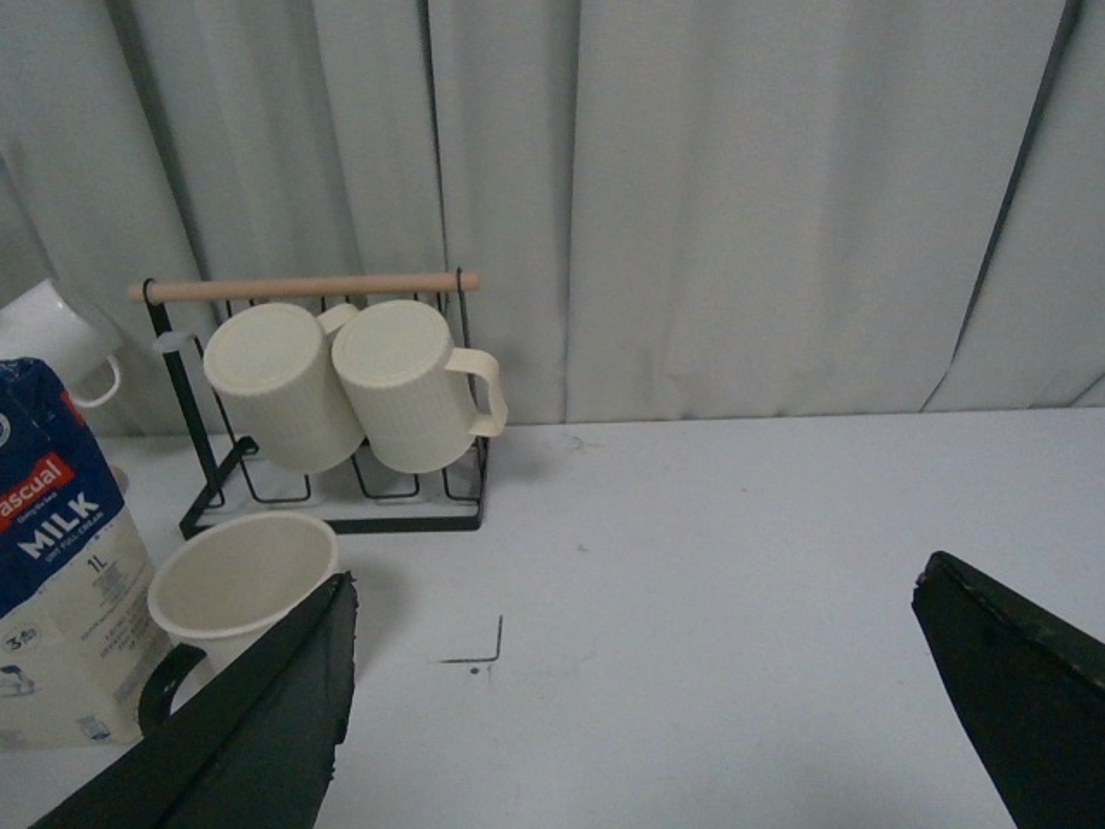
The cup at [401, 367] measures 8.7 cm across.
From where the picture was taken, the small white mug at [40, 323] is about 46.2 cm away.
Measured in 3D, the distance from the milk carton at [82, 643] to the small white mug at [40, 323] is 25.5 cm.
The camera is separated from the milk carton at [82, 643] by 32.1 cm.
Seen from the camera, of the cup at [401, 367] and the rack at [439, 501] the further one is the rack.
